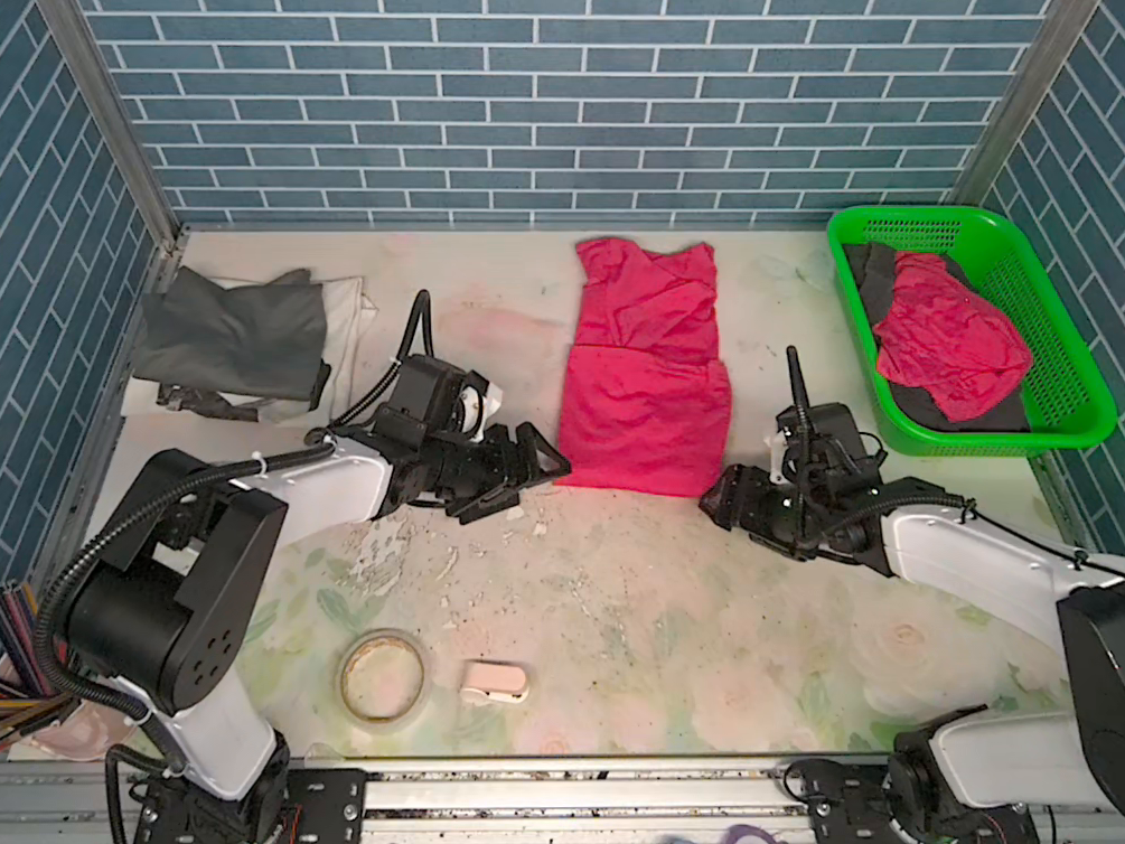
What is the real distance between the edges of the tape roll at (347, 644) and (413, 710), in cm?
9.3
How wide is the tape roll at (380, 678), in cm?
8.8
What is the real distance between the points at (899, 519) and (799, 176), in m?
0.676
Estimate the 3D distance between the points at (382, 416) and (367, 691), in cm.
29.0
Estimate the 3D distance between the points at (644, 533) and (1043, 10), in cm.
79.8
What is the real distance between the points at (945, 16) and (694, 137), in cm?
33.4
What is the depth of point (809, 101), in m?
1.109
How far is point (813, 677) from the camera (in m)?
0.834
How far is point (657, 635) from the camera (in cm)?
86.2
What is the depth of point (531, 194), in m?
1.224
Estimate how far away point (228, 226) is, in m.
1.276
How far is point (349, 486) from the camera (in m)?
0.645
